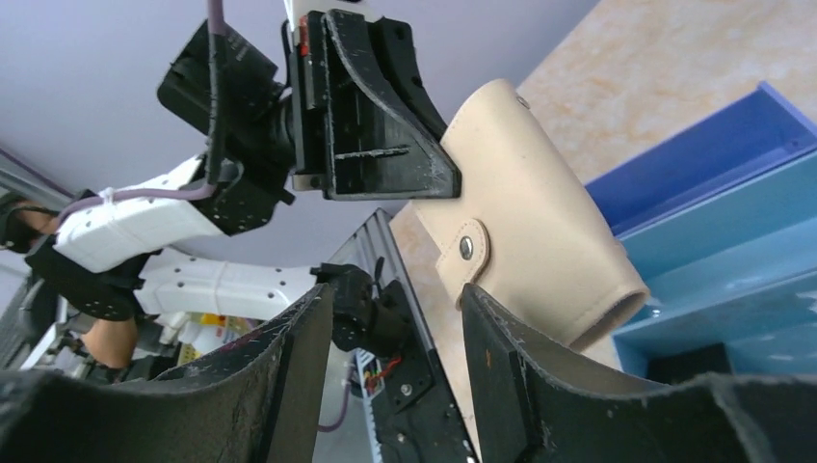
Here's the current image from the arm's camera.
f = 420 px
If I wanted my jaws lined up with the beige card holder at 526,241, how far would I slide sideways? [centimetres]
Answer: 4.6 centimetres to the right
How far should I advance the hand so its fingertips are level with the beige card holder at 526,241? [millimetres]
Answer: 14 millimetres
